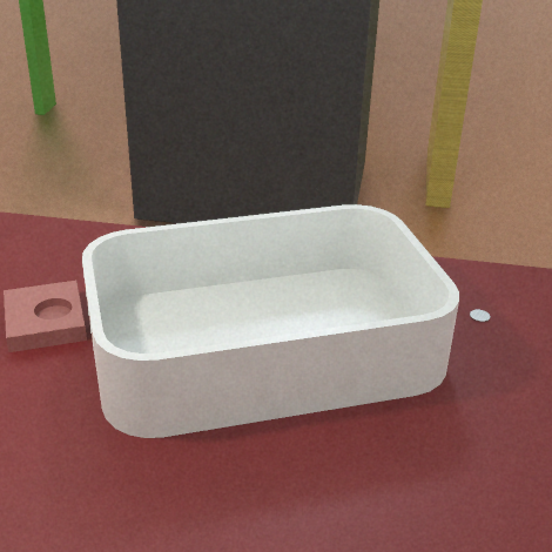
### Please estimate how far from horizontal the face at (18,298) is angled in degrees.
Approx. 0°

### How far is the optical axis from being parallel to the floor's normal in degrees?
Approx. 57°

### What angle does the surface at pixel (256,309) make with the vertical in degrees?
Approx. 90°

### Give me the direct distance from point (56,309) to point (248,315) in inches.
Approx. 7 inches

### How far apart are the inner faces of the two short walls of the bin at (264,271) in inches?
Approx. 11 inches

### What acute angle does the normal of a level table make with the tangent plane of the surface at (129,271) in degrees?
Approx. 0°

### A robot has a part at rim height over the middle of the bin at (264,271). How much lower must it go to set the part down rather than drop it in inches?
Approx. 3 inches

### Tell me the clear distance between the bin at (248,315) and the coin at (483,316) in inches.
Approx. 2 inches

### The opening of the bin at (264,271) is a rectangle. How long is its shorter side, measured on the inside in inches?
Approx. 7 inches

